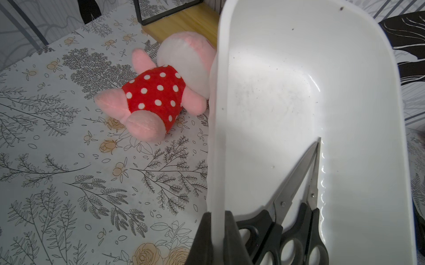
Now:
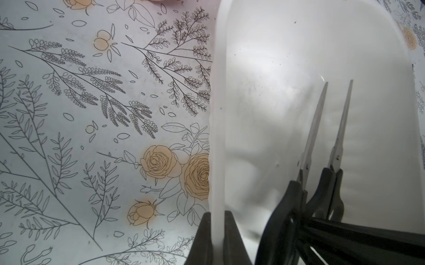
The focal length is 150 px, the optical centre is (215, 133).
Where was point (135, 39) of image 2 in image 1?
[138, 165]
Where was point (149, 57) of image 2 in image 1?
[147, 175]
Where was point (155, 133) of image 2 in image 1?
[145, 233]
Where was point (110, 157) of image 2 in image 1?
[111, 256]
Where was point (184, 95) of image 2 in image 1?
[169, 199]
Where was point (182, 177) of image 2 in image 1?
out of view
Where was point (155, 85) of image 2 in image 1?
[149, 195]
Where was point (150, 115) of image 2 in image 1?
[143, 218]
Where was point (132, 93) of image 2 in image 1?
[132, 203]
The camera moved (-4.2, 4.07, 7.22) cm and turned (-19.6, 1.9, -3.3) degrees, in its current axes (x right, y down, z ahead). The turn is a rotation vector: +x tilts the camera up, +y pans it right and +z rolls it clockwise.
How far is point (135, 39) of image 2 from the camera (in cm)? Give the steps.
Same point in image 1: (138, 165)
Lens distortion: small, but non-square pixels can throw off triangulation
Estimated depth ≈ 13.1 cm
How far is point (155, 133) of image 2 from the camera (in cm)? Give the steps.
Same point in image 1: (145, 233)
Lens distortion: small, but non-square pixels can throw off triangulation
Estimated depth ≈ 12.8 cm
